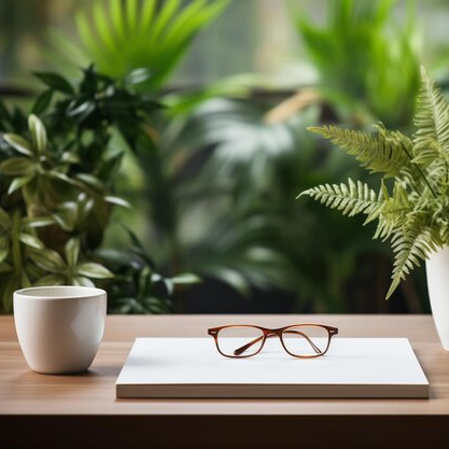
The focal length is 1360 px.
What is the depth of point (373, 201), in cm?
147.3
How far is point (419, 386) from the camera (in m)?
1.31
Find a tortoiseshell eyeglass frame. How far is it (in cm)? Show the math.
Position in the image: (270, 334)
Edges: (213, 339), (338, 332)
Apparent size = sqrt((338 - 213)^2 + (339 - 332)^2) = 125 px
Physical size: about 13.4 cm
Distance = focal length * physical size / apparent size = 1360 * 13.4 / 125 = 145.8 cm
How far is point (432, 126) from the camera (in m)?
1.51
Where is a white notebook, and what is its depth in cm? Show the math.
Position in the image: (271, 369)
Edges: (123, 369), (422, 372)
Apparent size = sqrt((422 - 123)^2 + (372 - 369)^2) = 299 px
Physical size: about 29.9 cm
Distance = focal length * physical size / apparent size = 1360 * 29.9 / 299 = 136.0 cm
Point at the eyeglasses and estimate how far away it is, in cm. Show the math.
Position in the image: (286, 335)
Edges: (208, 334), (338, 332)
Apparent size = sqrt((338 - 208)^2 + (334 - 332)^2) = 130 px
Physical size: about 14.4 cm
Distance = focal length * physical size / apparent size = 1360 * 14.4 / 130 = 150.6 cm
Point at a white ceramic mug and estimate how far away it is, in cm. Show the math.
Position in the image: (59, 326)
Edges: (20, 347), (107, 303)
Apparent size = sqrt((107 - 20)^2 + (347 - 303)^2) = 97 px
Physical size: about 9.8 cm
Distance = focal length * physical size / apparent size = 1360 * 9.8 / 97 = 137.4 cm
